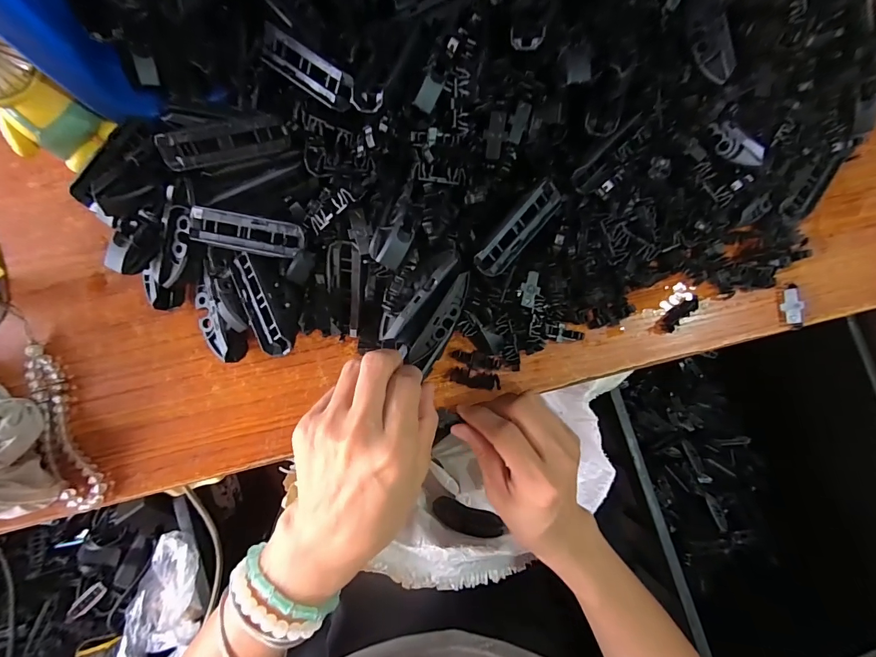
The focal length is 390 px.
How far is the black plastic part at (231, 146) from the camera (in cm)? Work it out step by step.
Opposite edges: (160, 154), (288, 134)
Real size ~ 8.0 cm
Size in pixels = sqrt((288 - 160)**2 + (154 - 134)**2) = 130 px
Distance from the camera = focal length * real size / size in pixels = 390 * 8.0 / 130 = 24.0 cm
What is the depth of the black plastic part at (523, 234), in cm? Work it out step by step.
Opposite edges: (555, 186), (481, 272)
Real size ~ 7.4 cm
Size in pixels = sqrt((555 - 481)**2 + (272 - 186)**2) = 113 px
Distance from the camera = focal length * real size / size in pixels = 390 * 7.4 / 113 = 25.5 cm
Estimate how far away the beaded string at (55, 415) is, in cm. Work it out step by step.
Opposite edges: (29, 339), (94, 508)
Real size ~ 12.1 cm
Size in pixels = sqrt((94 - 29)**2 + (508 - 339)**2) = 181 px
Distance from the camera = focal length * real size / size in pixels = 390 * 12.1 / 181 = 26.1 cm
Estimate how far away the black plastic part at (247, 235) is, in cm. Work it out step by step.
Opposite edges: (189, 223), (305, 243)
Real size ~ 7.3 cm
Size in pixels = sqrt((305 - 189)**2 + (243 - 223)**2) = 118 px
Distance from the camera = focal length * real size / size in pixels = 390 * 7.3 / 118 = 24.1 cm
